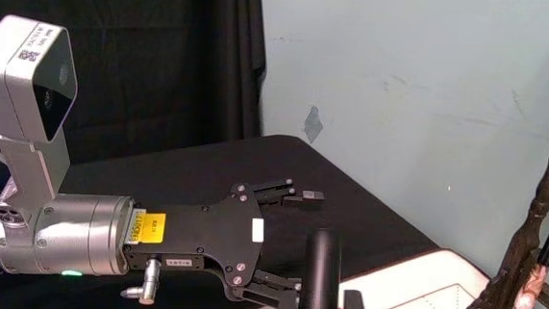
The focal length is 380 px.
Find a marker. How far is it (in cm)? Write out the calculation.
Location: (321, 270)
Endpoints: (300, 303), (336, 306)
Apparent span = sqrt((336 - 300)^2 + (306 - 303)^2) = 36 px
True span ≈ 1.6 cm
Distance from the camera = focal length * true span / apparent span = 380 * 1.6 / 36 = 16.9 cm
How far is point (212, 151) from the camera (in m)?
0.707
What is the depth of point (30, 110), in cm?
15.9
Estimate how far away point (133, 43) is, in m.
0.747
